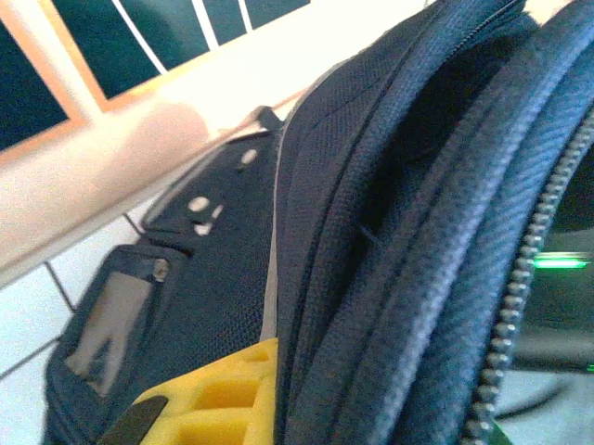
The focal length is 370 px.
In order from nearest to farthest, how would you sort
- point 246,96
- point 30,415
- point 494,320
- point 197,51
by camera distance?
1. point 494,320
2. point 30,415
3. point 197,51
4. point 246,96

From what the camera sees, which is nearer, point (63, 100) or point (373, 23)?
point (63, 100)

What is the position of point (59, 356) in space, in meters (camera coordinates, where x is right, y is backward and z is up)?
(-0.216, -0.334, -0.121)

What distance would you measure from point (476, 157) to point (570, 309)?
0.091 meters

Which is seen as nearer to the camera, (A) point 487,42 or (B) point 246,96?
(A) point 487,42

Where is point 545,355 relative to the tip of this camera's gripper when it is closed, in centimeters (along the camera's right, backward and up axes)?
(10.0, -5.4, -1.9)

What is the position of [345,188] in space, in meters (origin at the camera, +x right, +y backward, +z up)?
(0.009, -0.067, 0.007)

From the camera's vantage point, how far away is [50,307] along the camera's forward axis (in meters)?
0.386

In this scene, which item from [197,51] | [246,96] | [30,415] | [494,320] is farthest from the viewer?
[246,96]

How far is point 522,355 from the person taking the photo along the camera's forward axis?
0.152 m

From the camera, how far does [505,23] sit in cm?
6.8

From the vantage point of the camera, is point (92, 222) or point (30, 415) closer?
point (30, 415)

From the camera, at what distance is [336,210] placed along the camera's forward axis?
0.067 meters

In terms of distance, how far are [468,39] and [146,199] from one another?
0.457 metres

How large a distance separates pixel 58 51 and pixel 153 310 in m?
0.261

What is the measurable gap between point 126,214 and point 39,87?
0.531ft

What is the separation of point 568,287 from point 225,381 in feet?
0.326

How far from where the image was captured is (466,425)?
0.045m

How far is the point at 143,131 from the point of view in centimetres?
45.2

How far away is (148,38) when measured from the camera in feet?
1.285

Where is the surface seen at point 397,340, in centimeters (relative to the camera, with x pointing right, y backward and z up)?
(1.4, -4.9, -1.6)

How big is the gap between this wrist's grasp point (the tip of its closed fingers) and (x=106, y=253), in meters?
0.394

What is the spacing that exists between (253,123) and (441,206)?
0.531 m

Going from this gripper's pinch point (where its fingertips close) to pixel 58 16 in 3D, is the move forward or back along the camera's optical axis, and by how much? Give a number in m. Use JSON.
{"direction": "forward", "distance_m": 0.235}

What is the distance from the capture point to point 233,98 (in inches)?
20.23

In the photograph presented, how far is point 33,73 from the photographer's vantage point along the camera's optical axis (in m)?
0.342

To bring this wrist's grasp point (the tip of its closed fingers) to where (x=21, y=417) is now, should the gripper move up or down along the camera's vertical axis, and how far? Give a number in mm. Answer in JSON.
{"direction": "down", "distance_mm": 139}
